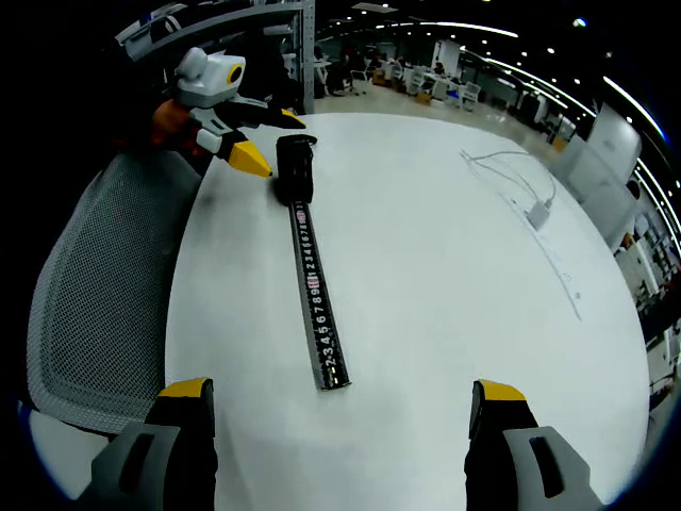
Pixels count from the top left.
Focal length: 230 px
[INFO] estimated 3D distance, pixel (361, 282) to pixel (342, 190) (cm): 15.3
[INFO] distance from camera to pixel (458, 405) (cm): 16.0
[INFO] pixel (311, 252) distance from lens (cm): 23.7
